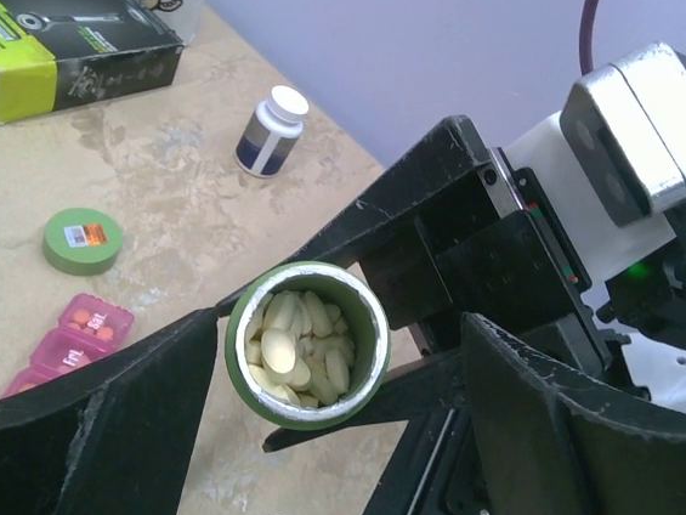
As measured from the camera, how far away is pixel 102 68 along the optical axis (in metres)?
0.417

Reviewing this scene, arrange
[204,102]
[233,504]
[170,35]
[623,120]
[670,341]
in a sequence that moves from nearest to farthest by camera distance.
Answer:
1. [623,120]
2. [670,341]
3. [233,504]
4. [170,35]
5. [204,102]

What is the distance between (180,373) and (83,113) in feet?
1.316

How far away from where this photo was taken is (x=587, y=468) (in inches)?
2.54

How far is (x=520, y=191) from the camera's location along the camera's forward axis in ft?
0.562

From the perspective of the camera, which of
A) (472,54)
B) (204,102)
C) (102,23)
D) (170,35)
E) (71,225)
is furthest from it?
(472,54)

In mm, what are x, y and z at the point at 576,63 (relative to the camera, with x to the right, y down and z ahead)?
(262, -217, 513)

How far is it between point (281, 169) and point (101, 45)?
20.1cm

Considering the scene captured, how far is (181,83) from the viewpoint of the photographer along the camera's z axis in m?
0.525

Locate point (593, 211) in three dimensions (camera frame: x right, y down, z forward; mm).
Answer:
(84, -15, 155)

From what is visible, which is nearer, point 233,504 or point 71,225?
point 233,504

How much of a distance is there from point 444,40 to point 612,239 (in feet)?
1.608

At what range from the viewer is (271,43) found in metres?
0.682

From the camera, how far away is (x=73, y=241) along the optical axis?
340 millimetres

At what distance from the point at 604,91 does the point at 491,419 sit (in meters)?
0.088

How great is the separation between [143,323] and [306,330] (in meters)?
0.245

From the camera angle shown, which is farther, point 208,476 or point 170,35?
point 170,35

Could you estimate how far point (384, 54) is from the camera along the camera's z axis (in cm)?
61.2

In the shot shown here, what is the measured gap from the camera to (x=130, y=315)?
32.6 centimetres

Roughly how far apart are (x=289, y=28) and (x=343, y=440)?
1.803 feet

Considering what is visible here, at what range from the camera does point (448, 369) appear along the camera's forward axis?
16.8cm

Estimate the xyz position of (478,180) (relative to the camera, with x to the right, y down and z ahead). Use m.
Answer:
(0.053, -0.030, 0.181)

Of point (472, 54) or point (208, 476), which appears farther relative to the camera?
point (472, 54)
